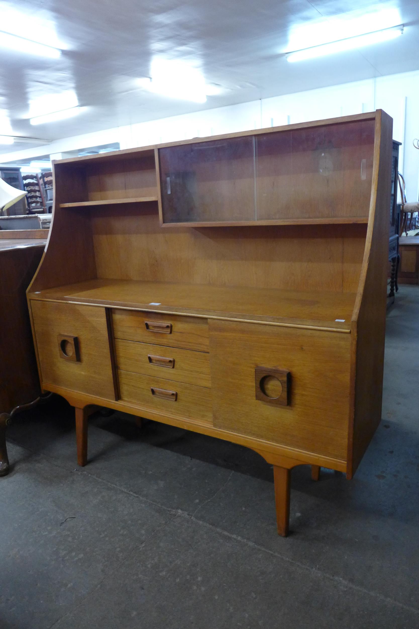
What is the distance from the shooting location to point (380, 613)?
1289 millimetres

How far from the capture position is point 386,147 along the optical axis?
153 cm

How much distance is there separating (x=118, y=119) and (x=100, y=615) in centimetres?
1059

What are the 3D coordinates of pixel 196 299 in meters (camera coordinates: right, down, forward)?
(-0.05, -0.06, 1.83)

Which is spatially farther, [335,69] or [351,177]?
[335,69]

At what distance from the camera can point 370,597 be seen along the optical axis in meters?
1.34

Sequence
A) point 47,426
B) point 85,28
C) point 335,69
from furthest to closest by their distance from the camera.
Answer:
point 335,69
point 85,28
point 47,426

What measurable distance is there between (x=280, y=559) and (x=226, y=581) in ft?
0.66

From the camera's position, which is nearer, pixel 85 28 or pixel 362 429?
pixel 362 429

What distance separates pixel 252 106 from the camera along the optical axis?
8875mm

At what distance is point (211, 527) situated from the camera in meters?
1.68

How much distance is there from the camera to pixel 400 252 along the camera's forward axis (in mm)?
6094

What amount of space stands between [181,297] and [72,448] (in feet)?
3.44

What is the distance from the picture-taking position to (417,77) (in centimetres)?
704

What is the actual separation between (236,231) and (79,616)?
155 cm

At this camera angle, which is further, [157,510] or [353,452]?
[157,510]

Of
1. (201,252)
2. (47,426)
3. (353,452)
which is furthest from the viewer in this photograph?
(47,426)

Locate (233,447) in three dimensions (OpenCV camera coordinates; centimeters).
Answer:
(12, 67, 223)

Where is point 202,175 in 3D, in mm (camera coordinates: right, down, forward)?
(-33, -634, 2037)

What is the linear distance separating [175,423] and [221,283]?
27.3 inches

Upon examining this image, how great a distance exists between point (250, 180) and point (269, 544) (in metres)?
1.44

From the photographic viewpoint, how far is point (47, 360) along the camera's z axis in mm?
2201

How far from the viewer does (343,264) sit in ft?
5.90
